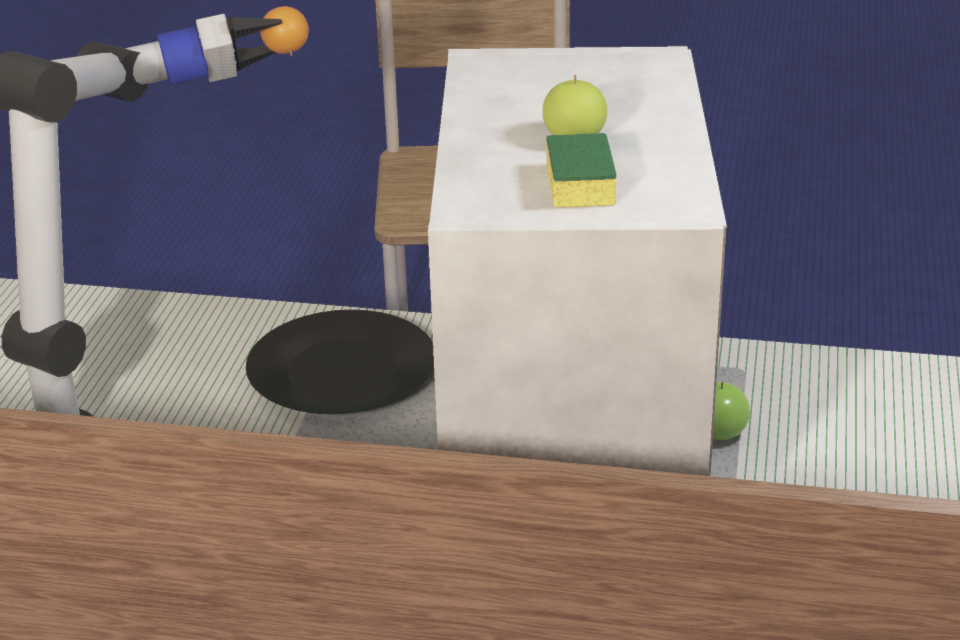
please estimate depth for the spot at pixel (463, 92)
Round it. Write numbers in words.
One hundred ninety-seven centimetres.

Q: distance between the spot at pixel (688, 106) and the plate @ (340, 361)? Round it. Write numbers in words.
Sixty-three centimetres.

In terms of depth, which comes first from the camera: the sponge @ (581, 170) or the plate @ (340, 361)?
The sponge.

